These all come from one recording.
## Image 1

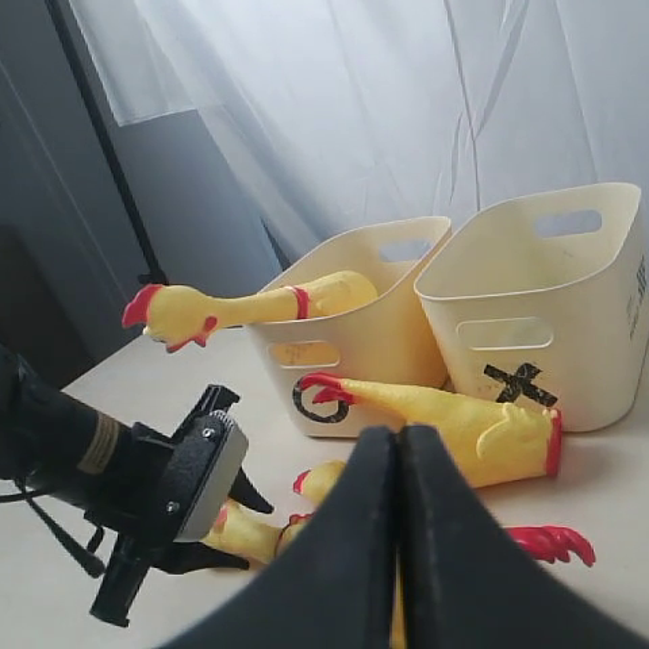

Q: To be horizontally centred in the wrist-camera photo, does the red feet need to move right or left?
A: Left.
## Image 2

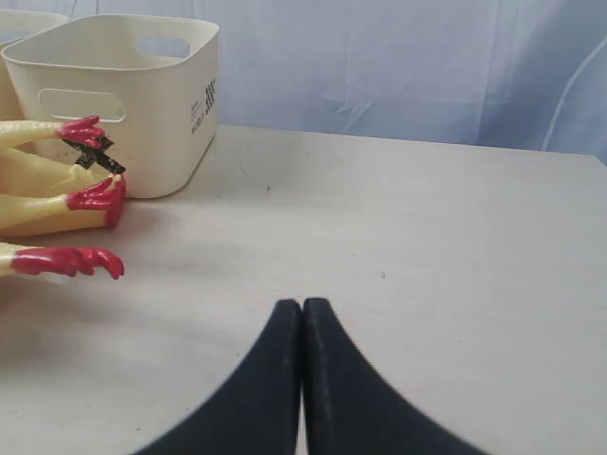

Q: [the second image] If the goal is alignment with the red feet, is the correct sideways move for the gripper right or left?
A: Left.
